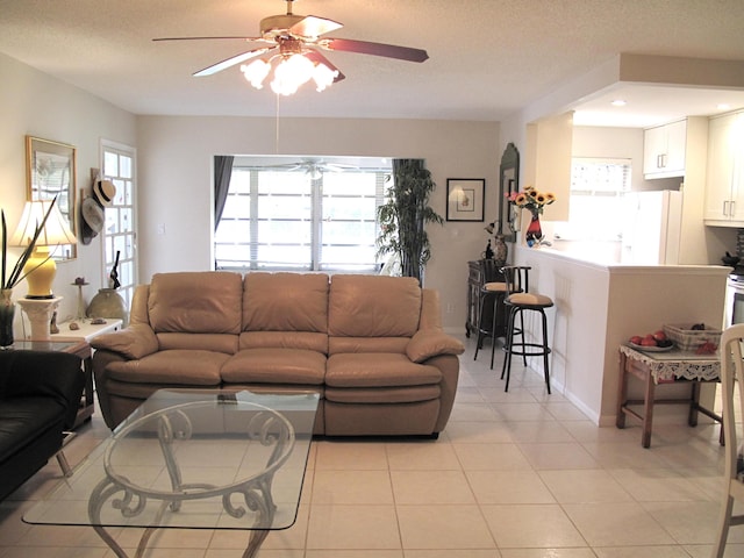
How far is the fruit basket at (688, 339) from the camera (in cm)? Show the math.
Edge pixels: (664, 333), (721, 332)
Actual size: about 35.5 cm
Size in the image = sqrt((721 - 664)^2 + (333 - 332)^2) = 57 px
Focal length: about 610 px
Depth = focal length * actual size / size in the image = 610 * 35.5 / 57 = 379.9 cm
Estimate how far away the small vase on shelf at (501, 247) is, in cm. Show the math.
Edge pixels: (500, 234), (501, 263)
Actual size: about 30.8 cm
Size in the image = sqrt((501 - 500)^2 + (263 - 234)^2) = 29 px
Depth = focal length * actual size / size in the image = 610 * 30.8 / 29 = 647.9 cm
